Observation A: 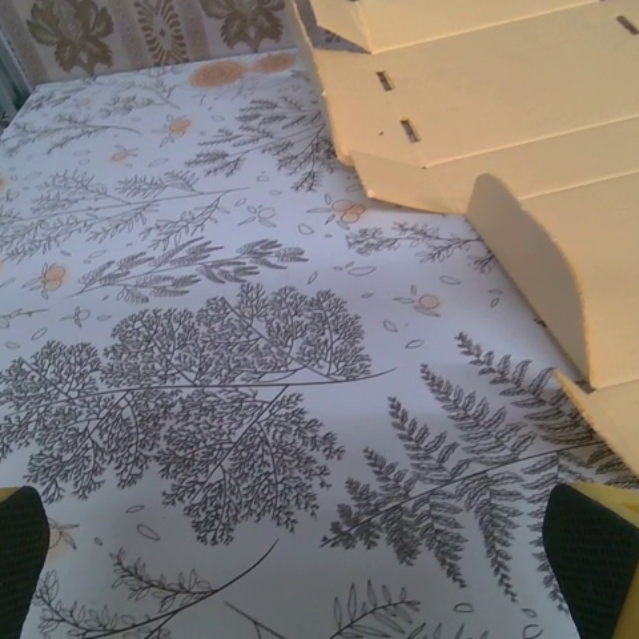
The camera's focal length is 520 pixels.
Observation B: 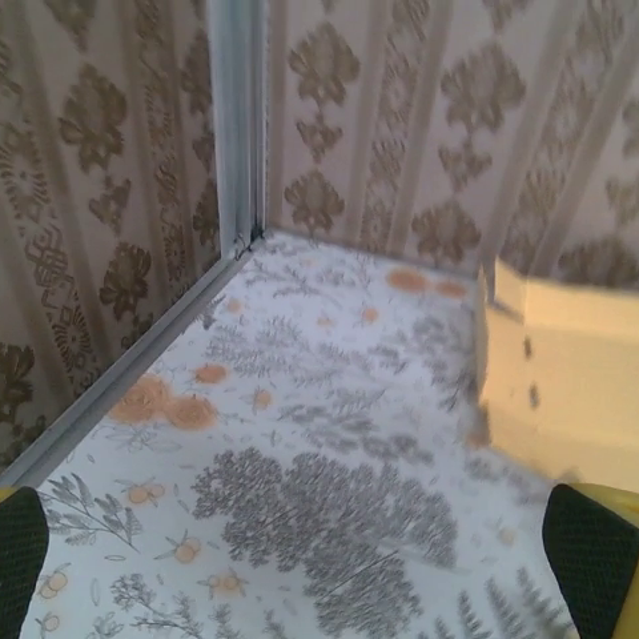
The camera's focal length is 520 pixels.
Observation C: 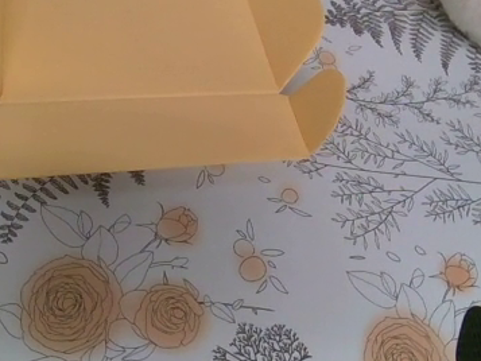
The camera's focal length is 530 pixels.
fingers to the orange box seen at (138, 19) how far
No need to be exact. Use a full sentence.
The orange box seen at (138, 19) lies roughly 22cm from the fingertips.
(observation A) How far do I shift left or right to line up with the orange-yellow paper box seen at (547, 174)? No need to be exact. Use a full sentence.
Compared with the fingertips, the orange-yellow paper box seen at (547, 174) sits off to the side by 12cm to the right.
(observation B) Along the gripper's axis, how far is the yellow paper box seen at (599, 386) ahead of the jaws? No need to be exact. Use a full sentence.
Only counting the approach direction, the yellow paper box seen at (599, 386) is forward of the fingertip plane by 25cm.
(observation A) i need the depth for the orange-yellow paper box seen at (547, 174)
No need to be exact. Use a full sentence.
From the lens, the orange-yellow paper box seen at (547, 174) is about 24cm away.
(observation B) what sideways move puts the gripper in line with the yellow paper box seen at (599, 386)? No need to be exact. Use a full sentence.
The TCP must translate sideways to align with the yellow paper box seen at (599, 386), by 23cm to the right.
